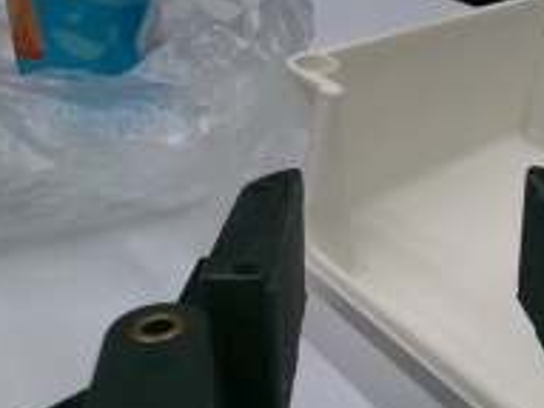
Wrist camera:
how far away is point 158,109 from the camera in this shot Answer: The camera is 24.0 centimetres from point 158,109.
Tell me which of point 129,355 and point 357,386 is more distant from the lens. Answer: The more distant is point 357,386.
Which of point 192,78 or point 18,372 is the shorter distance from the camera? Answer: Point 18,372 is closer to the camera.
